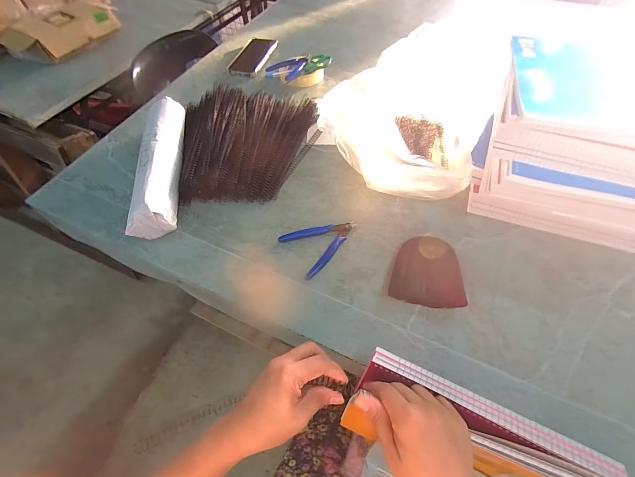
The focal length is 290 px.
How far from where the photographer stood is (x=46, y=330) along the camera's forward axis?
1.196m

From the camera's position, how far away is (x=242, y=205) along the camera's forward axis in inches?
20.46

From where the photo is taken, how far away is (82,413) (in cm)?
113.4

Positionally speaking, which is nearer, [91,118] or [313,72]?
[313,72]

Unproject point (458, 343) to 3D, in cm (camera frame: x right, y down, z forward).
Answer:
(18.4, 13.6, 37.7)

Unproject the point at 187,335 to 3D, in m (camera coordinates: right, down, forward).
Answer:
(-0.555, 0.415, 1.248)

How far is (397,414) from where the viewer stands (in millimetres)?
258

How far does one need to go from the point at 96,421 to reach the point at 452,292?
141.7 cm

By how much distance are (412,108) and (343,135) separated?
19.7cm

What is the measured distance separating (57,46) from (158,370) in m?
1.295

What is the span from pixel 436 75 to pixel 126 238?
0.638 meters

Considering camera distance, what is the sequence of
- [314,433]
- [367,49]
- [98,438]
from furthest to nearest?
[98,438] → [367,49] → [314,433]

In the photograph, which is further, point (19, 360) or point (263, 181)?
point (19, 360)

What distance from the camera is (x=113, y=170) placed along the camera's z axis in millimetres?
592

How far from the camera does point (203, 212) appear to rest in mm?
518

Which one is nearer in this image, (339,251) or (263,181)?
(339,251)

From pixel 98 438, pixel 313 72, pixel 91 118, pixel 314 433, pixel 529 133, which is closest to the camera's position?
pixel 529 133

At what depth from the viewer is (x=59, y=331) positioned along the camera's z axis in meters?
1.194

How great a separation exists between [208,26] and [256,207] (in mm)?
1394

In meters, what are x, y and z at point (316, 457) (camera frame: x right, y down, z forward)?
(-0.002, 0.331, 0.438)

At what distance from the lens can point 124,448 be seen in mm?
1115

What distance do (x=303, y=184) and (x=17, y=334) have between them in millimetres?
1429

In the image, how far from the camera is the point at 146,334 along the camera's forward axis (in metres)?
1.248
